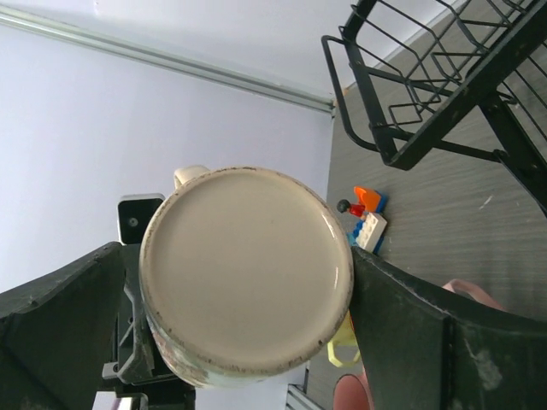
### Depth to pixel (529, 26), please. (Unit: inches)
8.1

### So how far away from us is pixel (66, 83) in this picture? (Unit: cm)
79.6

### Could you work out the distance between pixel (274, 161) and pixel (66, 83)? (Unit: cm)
52.5

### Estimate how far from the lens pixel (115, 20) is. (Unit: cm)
78.0

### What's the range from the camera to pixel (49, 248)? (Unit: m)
0.741

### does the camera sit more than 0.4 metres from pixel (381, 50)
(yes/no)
yes

